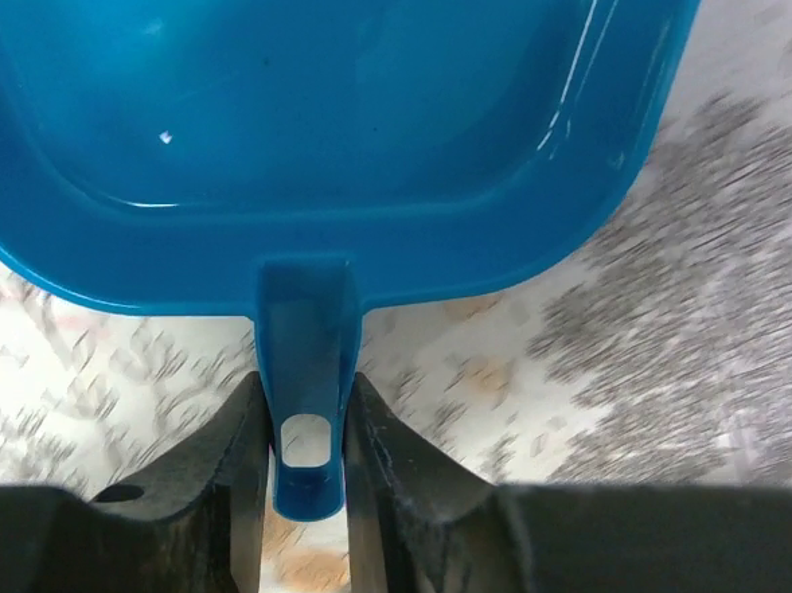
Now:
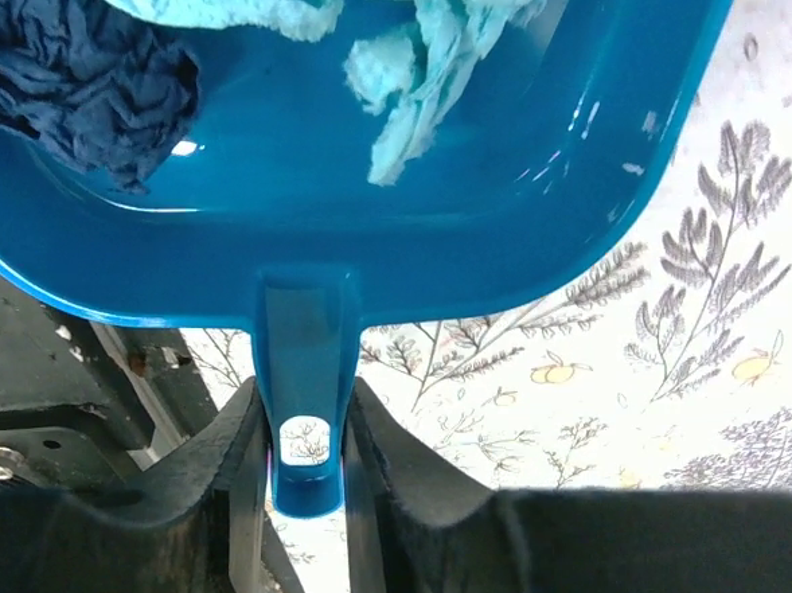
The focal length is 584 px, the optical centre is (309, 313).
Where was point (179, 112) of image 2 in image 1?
moved
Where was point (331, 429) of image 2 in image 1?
moved
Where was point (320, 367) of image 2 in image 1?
moved
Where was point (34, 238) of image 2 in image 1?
moved
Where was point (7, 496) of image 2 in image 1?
on the gripper
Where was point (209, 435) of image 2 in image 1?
on the gripper
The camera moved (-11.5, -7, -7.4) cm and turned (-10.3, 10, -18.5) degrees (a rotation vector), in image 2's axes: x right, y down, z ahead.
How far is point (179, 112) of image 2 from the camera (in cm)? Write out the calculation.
In image 1: it moved, so can't triangulate
Depth: about 10.5 cm
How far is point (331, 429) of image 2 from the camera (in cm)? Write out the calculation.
In image 1: it moved, so can't triangulate
Depth: about 12.0 cm
